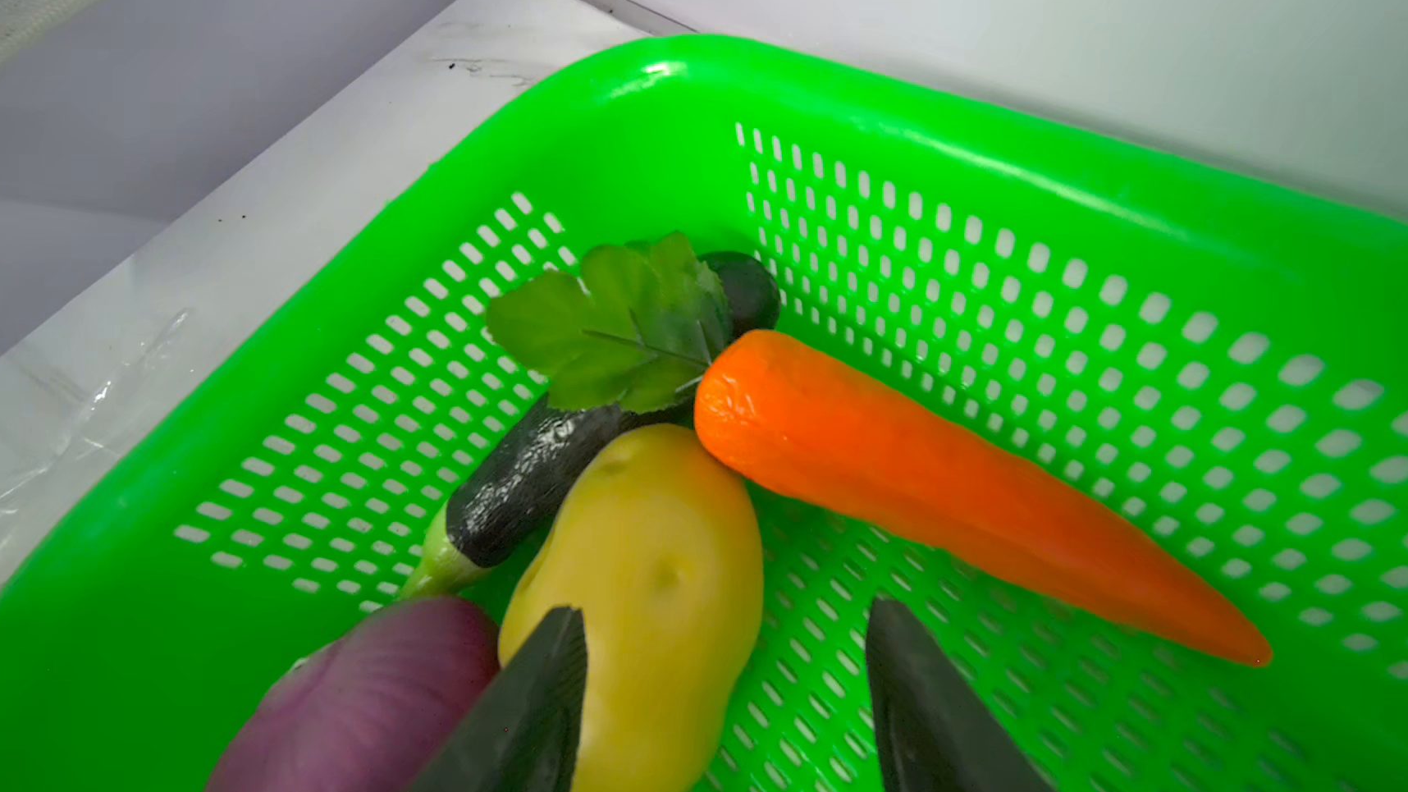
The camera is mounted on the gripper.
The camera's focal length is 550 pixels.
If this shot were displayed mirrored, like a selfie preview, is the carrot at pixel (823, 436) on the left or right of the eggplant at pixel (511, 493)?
Left
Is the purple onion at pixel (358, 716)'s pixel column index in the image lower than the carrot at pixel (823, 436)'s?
Yes
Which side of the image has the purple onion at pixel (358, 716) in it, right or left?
Left
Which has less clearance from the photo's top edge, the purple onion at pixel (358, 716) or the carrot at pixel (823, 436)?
The carrot
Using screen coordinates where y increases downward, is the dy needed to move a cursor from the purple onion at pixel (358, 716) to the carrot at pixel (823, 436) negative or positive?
Negative
